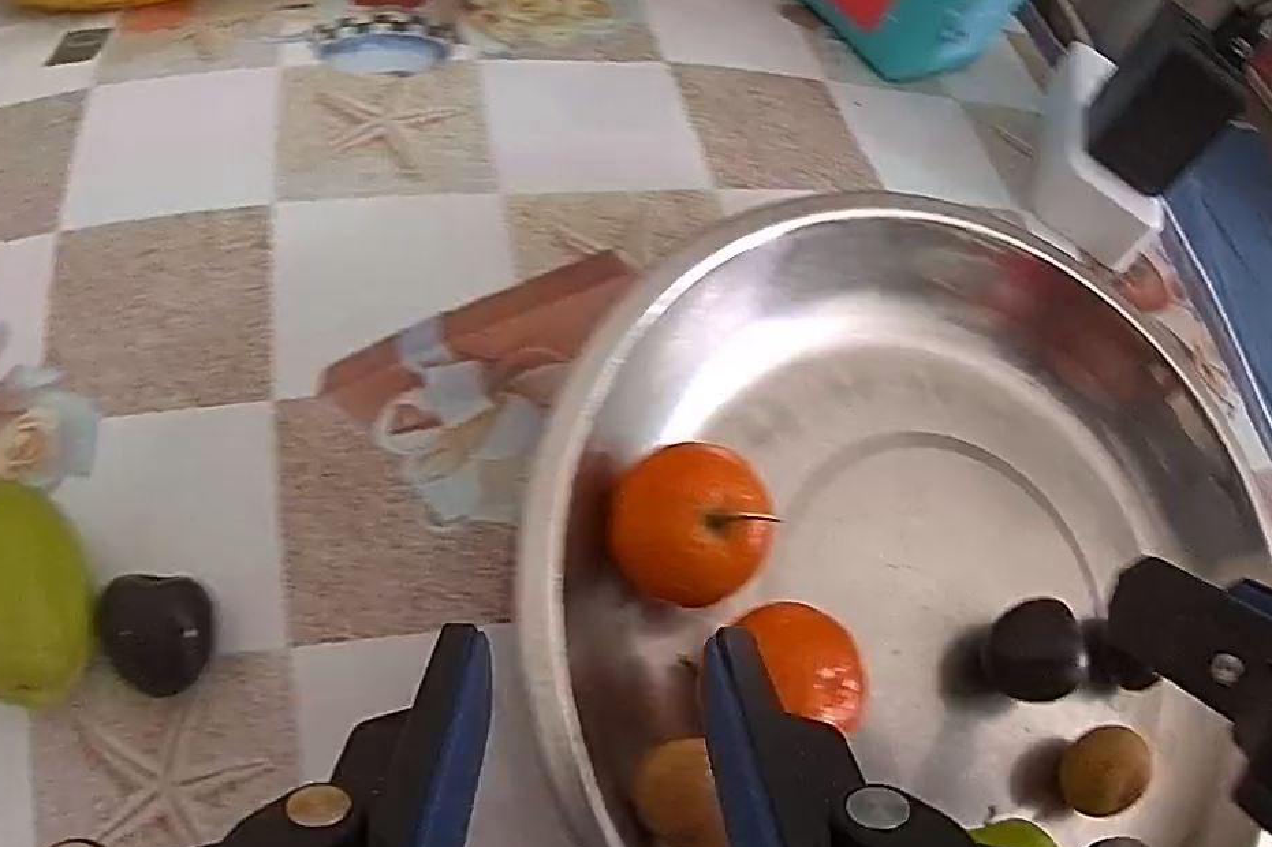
Suppose I rotate this shot 90° clockwise to make it portrait. Will the green fruit at (7,571) sit lower or higher in the frame than the orange at (690,510)? -> higher
Would 'it's to the right of the green fruit at (7,571)' be a correct hint for locating the orange at (690,510) in this photo? -> yes
Which half of the photo could you skip when looking for the part of the steel bowl at (963,429), left or right? -> left
